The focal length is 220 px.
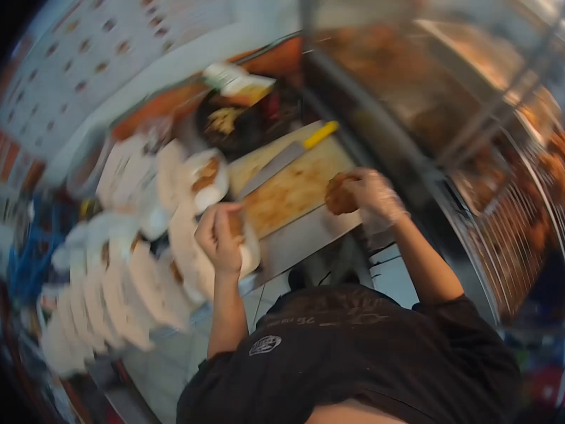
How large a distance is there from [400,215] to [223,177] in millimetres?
461

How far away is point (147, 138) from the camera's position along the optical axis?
0.579m

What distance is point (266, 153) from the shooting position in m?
0.625

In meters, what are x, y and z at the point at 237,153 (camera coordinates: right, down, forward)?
(-0.137, -0.175, 0.629)

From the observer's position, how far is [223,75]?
23.38 inches

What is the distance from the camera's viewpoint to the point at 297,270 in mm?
1359

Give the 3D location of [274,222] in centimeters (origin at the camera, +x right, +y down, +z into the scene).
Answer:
(-2.0, 2.7, 56.0)

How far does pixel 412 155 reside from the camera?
1.517ft

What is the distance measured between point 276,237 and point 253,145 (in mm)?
280

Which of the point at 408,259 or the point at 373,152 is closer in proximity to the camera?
the point at 408,259

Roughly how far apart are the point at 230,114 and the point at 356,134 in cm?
40.5

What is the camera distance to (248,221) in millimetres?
570

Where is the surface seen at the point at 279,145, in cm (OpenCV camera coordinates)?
(-1.0, -20.0, 63.1)

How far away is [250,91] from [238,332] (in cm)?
63.1

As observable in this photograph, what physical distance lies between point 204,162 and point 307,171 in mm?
323

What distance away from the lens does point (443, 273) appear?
268 millimetres

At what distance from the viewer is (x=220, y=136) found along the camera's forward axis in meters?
0.631

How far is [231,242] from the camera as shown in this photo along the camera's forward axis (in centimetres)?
29.8

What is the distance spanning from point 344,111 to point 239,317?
632 mm

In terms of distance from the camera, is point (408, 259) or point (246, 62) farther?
point (246, 62)
